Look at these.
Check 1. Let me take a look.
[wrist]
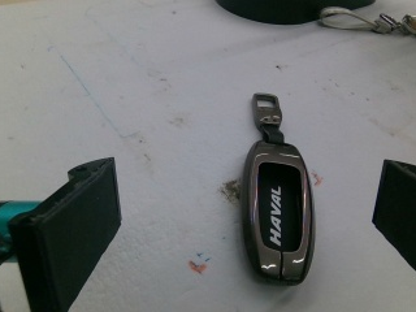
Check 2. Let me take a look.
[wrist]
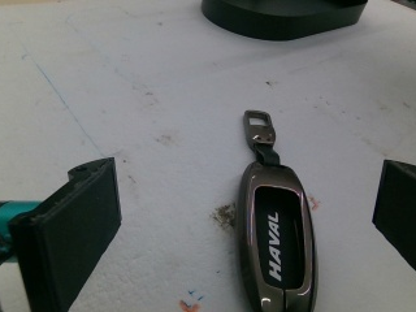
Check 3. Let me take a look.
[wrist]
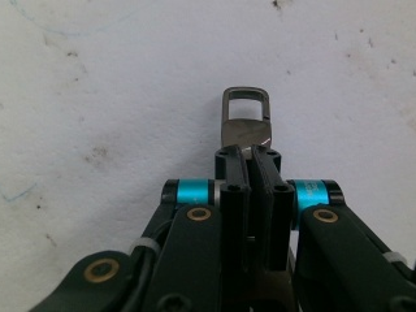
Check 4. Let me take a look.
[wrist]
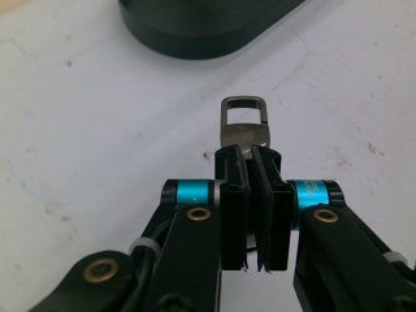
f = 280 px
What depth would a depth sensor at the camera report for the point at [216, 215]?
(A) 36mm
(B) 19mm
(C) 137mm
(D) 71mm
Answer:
(D)
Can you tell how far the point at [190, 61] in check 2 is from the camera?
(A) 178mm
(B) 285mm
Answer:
(B)
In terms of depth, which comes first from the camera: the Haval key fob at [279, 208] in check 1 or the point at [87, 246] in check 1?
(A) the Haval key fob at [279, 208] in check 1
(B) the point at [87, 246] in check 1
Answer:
(B)
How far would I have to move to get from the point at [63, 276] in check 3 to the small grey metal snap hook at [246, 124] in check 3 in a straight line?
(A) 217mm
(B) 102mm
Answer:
(B)
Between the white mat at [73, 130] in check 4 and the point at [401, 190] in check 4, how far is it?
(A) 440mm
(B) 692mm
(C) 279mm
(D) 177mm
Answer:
(C)
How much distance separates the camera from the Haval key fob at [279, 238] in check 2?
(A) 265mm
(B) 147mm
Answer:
(B)
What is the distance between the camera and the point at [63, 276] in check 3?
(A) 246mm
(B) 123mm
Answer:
(B)
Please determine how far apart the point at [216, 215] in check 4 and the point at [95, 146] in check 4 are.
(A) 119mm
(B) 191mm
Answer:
(B)
